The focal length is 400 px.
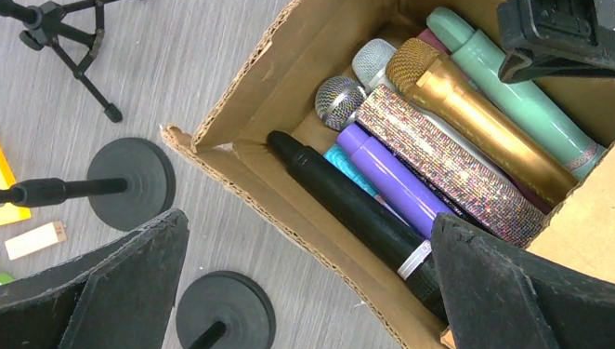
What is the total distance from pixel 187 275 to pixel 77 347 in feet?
1.331

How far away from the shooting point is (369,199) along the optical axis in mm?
340

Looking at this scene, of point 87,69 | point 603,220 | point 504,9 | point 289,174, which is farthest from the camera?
point 87,69

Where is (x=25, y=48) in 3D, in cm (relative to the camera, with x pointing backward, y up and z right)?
(-50.8, 15.8, -35.4)

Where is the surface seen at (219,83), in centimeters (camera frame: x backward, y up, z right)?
(-45.2, 10.2, -9.8)

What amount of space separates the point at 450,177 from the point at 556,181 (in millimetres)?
82

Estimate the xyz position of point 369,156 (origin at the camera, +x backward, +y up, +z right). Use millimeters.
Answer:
(-340, 15, 53)

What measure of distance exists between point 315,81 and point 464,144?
0.466ft

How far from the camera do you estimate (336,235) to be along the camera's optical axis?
30.8 centimetres

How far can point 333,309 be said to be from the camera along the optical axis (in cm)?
43.0

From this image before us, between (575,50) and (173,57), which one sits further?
(173,57)

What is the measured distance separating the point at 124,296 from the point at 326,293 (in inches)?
13.83

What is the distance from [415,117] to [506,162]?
82mm

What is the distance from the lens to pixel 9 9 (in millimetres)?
361

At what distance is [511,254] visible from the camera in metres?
0.099

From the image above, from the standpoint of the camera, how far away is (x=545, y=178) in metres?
0.312

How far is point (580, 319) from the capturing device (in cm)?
6.6

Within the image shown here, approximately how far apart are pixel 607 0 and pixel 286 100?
0.317 metres

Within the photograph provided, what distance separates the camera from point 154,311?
12.0 centimetres

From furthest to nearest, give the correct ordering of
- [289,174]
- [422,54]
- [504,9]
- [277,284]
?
1. [277,284]
2. [289,174]
3. [422,54]
4. [504,9]

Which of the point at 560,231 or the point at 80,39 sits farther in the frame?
the point at 80,39

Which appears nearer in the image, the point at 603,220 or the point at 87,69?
the point at 603,220

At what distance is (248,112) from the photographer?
299 millimetres
